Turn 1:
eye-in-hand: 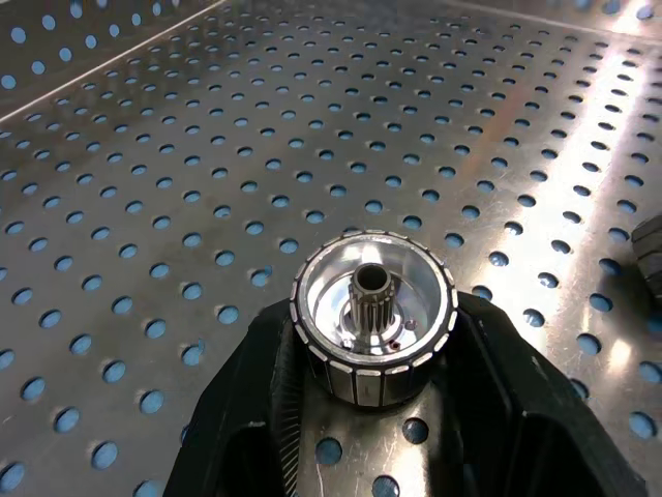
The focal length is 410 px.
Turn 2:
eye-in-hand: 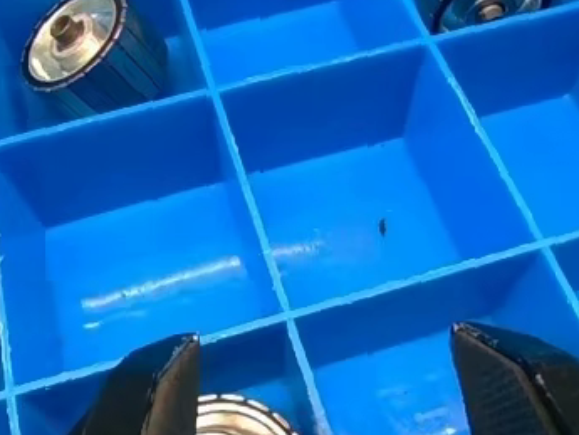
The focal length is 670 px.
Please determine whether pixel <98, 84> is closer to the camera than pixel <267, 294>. No
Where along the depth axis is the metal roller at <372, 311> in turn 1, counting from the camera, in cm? 8.7 cm
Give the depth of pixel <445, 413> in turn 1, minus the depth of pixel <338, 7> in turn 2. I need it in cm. -11.0 cm
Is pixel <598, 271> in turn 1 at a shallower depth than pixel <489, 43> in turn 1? Yes
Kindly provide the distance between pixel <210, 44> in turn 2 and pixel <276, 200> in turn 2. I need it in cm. 5.8 cm
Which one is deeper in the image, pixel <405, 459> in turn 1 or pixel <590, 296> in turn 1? Pixel <590, 296> in turn 1
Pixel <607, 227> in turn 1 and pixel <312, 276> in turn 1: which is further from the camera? Pixel <607, 227> in turn 1
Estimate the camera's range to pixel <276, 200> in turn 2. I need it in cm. 17.3 cm
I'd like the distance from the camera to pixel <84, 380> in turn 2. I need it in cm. 11.6 cm
